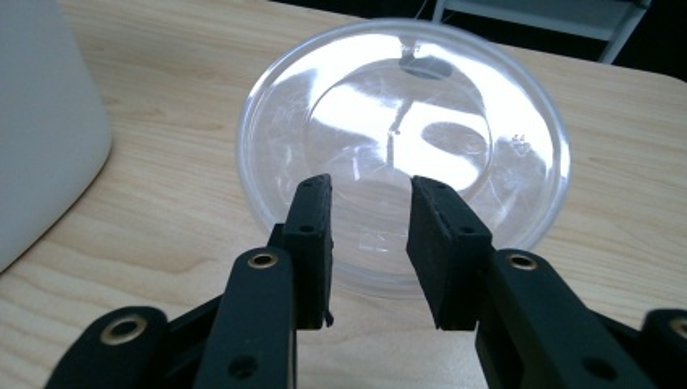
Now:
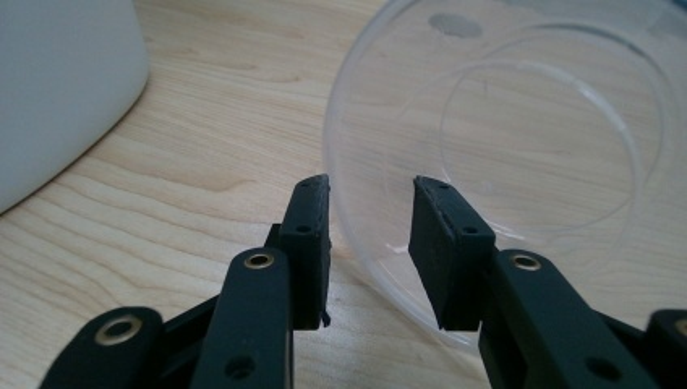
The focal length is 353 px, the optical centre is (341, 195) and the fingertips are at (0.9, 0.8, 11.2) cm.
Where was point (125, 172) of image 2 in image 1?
[82, 257]
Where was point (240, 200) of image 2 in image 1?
[200, 282]
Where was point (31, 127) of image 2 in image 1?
out of view
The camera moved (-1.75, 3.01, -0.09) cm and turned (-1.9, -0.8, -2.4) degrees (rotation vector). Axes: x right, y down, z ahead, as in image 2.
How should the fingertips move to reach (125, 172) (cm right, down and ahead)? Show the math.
Same point in image 1: (82, 257)
Lens distortion: small
Corrected for the turn = (82, 257) rotated by (1.9, 0.8, 2.4) degrees = (89, 234)
Disparity in y = 234 - 172 = 62 px
Pixels from centre = 234 - 195 = 39 px
Depth = (focal length * move down - pixels from centre * move ahead) / disparity = (353 * 3.01 - 39 * (-0.09)) / 62 = (1062.53 - (-3.51)) / 62 = 1066.04 / 62 = 17.2 cm
Right of the camera = (x - centre x) * depth / focal length = (125 - 341) * 17.2 / 353 = -10.5 cm
Down from the camera = (y - centre y) * depth / focal length = (172 - 195) * 17.2 / 353 = -1.1 cm
From the fingertips = (right, down, depth) - fingertips = (-10.5, -1.1, 17.2) - (0.9, 0.8, 11.2) = (-11.4, -1.9, 6.0) cm
If I closed now, would that point be between the fingertips? no
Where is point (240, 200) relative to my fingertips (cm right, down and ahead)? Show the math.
Same point in image 1: (200, 282)
Lens distortion: small
Corrected for the turn = (200, 282) rotated by (1.9, 0.8, 2.4) degrees = (203, 263)
Disparity in y = 263 - 200 = 63 px
Pixels from centre = 263 - 195 = 68 px
Depth = (focal length * move down - pixels from centre * move ahead) / disparity = (353 * 3.01 - 68 * (-0.09)) / 63 = (1062.53 - (-6.12)) / 63 = 1068.65 / 63 = 17.0 cm
Right of the camera = (x - centre x) * depth / focal length = (240 - 341) * 17.0 / 353 = -4.9 cm
Down from the camera = (y - centre y) * depth / focal length = (200 - 195) * 17.0 / 353 = 0.2 cm
From the fingertips = (right, down, depth) - fingertips = (-4.9, 0.2, 17.0) - (0.9, 0.8, 11.2) = (-5.8, -0.6, 5.8) cm
If I closed now, would that point be between the fingertips? no
